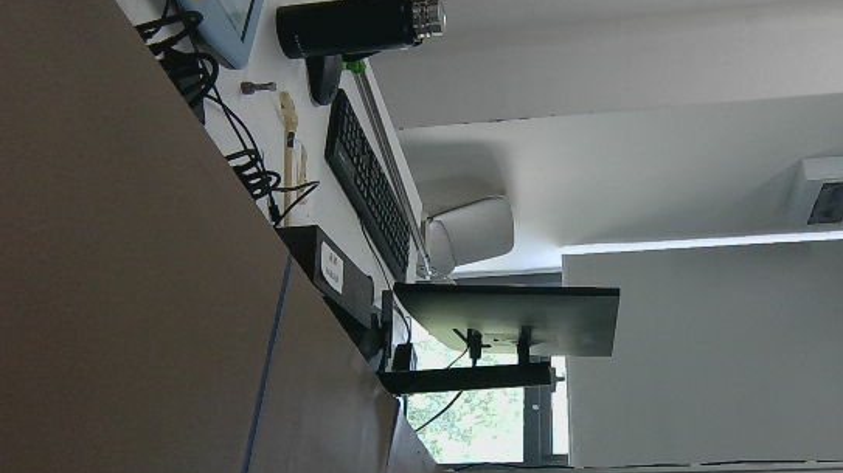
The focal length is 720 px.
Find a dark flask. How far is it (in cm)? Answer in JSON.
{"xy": [395, 20], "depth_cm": 96.9}
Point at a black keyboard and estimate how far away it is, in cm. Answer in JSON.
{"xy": [353, 162], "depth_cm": 122.2}
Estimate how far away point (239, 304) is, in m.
0.64
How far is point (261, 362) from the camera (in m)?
0.67
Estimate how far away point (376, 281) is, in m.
1.37
